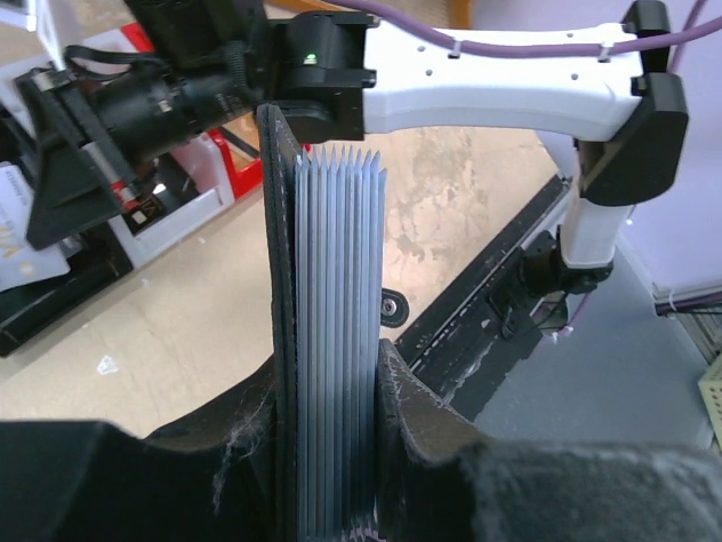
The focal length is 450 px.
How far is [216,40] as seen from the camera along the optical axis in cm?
26.9

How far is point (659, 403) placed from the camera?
2.549 ft

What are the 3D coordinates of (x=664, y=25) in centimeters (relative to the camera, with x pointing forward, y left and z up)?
(29.1, -20.1, 16.2)

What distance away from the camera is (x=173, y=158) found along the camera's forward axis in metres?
0.475

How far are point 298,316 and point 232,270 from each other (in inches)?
15.78

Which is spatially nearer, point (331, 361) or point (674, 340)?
point (331, 361)

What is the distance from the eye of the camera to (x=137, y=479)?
41 millimetres

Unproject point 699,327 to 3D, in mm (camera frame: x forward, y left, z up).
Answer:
(912, -711, -119)

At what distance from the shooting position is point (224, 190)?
1.496ft

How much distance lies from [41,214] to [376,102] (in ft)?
0.836

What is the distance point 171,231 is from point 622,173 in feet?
1.287

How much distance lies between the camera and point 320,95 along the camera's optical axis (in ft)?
0.955

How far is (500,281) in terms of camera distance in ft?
2.186

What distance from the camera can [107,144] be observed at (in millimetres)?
294

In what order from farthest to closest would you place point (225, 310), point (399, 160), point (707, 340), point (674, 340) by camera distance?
1. point (707, 340)
2. point (674, 340)
3. point (399, 160)
4. point (225, 310)

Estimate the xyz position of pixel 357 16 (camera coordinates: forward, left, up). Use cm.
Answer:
(30.2, 0.3, 17.3)

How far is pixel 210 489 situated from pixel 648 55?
372 mm

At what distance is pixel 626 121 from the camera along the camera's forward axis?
0.974ft

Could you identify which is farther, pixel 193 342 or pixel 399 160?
pixel 399 160

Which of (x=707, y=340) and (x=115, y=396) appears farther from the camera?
(x=707, y=340)

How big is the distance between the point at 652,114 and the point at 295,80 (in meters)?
0.228

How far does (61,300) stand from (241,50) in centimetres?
25.8

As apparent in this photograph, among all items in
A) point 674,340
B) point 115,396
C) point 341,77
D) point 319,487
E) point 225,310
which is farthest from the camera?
point 674,340
